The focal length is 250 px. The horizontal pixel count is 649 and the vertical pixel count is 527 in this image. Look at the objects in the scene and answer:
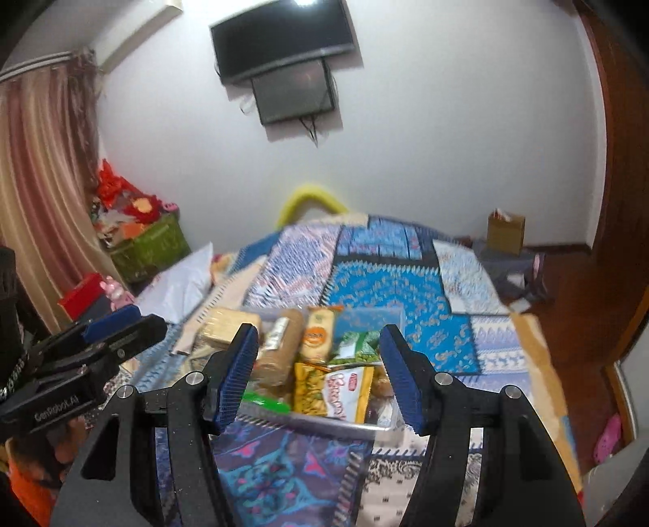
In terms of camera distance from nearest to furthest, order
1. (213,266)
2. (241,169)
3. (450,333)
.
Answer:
(450,333) → (213,266) → (241,169)

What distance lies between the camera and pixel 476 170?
1.086 m

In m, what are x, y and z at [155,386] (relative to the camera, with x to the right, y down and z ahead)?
(-0.329, 0.240, 0.392)

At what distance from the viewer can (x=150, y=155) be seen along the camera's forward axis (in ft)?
4.456

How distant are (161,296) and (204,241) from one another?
0.878 meters

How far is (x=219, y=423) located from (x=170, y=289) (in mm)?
1008

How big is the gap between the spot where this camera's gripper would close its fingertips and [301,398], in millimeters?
161

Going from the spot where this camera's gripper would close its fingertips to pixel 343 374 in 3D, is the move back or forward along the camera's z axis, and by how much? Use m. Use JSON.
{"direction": "forward", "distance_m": 0.116}

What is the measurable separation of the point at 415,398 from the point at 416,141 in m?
1.321

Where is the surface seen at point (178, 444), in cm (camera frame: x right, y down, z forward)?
(-3.8, 4.9, 4.9)

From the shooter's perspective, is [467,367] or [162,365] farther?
[162,365]

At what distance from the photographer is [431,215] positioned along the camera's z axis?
4.260 feet

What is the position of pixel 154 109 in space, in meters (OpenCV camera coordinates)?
(-1.090, -1.074, 1.162)

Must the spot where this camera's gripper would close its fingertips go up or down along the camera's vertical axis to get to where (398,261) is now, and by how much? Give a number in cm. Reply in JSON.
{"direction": "up", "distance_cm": 5.3}

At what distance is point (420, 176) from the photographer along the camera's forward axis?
3.901 feet

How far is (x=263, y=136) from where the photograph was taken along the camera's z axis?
122.2cm

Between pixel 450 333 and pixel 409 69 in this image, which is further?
pixel 409 69

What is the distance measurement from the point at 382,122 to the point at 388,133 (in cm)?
6.3

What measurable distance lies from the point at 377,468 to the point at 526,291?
124.7 centimetres

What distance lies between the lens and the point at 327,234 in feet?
1.975

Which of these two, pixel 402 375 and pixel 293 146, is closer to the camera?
pixel 402 375

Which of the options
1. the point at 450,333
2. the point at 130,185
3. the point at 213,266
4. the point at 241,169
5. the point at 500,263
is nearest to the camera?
the point at 450,333

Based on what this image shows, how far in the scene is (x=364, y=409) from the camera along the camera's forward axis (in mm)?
223

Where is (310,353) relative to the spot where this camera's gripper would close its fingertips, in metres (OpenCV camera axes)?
(-0.009, 0.059, 0.145)

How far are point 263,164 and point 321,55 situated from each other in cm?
69.6

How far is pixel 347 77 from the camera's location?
0.970 meters

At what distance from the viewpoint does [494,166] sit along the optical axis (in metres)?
1.042
